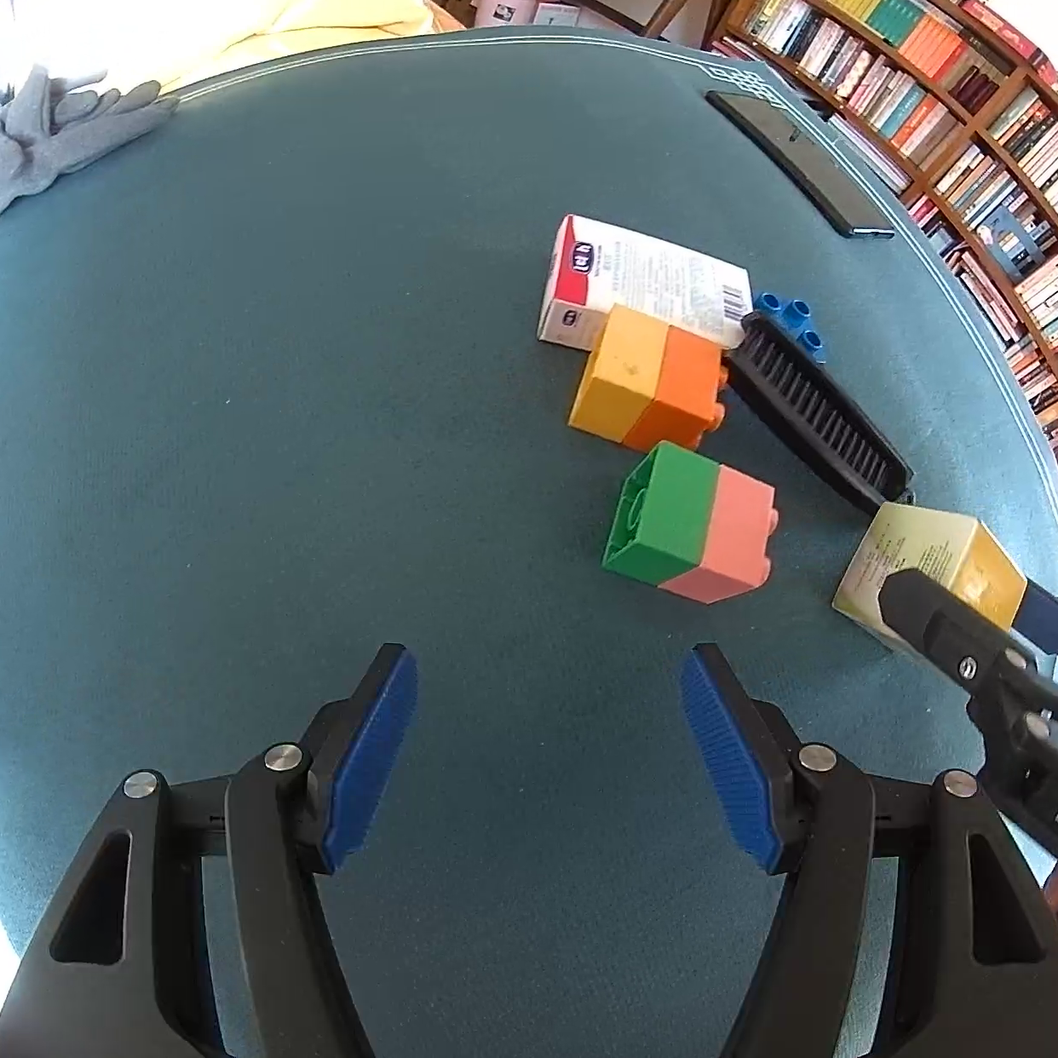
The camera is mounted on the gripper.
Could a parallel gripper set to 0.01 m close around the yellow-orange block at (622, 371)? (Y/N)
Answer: N
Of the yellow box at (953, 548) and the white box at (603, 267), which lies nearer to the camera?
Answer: yellow box
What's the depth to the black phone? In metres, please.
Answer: 0.273
